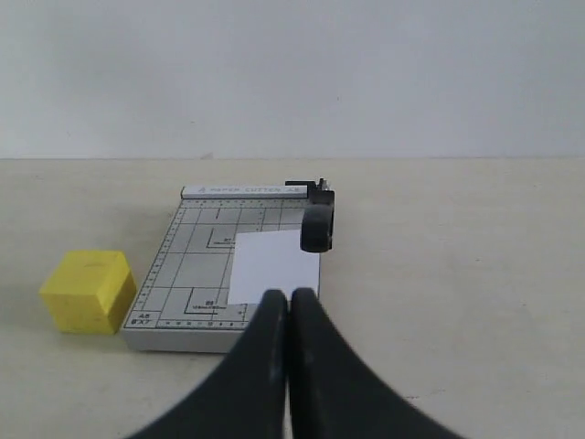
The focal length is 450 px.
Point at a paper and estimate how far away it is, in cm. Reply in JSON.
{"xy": [271, 261], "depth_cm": 48.2}
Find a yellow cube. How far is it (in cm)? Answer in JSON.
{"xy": [88, 293], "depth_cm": 43.2}
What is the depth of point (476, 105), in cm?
64.0
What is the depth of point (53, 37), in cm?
63.8
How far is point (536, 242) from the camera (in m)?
0.534
